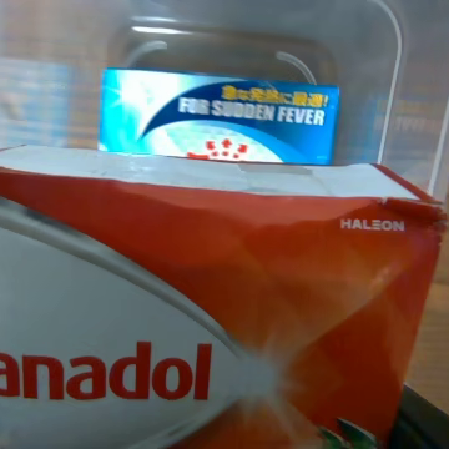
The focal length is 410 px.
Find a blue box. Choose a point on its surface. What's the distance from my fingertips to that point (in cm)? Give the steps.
Where the fingertips would meet: at (182, 371), depth: about 9.5 cm
Blue box: at (193, 116), depth: about 17.5 cm
Forward = object depth - fingertip depth = 17.5 - 9.5 = 8.0 cm
Right of the fingertips: about 0.5 cm
Down from the fingertips: about -8.1 cm
Distance = sqrt(forward^2 + right^2 + down^2) = sqrt(8.0^2 + 0.5^2 + (-8.1)^2) = 11.4 cm
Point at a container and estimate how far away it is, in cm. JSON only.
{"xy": [391, 49], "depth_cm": 19.4}
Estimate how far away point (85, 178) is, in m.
0.053
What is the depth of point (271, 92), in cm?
17.1
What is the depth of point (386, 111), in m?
0.200
